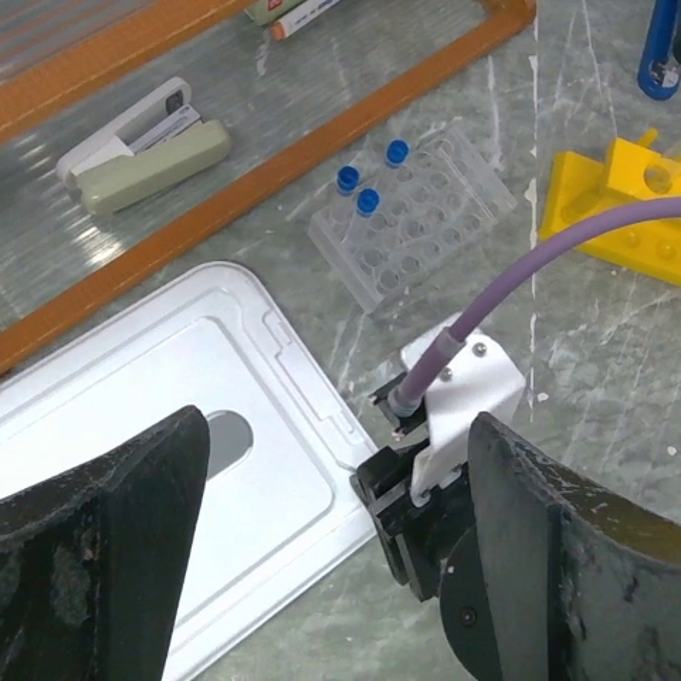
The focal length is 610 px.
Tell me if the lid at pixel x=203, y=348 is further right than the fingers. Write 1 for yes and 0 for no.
0
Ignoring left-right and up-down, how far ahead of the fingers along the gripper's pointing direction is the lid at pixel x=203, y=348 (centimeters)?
17.3 centimeters
